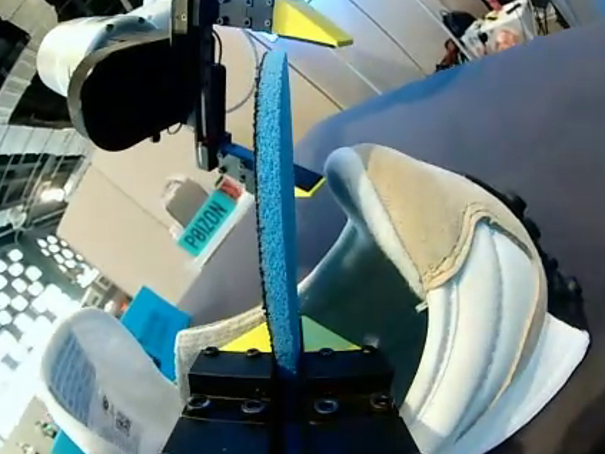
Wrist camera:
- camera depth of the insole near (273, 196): 82 mm.
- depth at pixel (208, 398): 71 mm.
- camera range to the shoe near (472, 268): 69 mm.
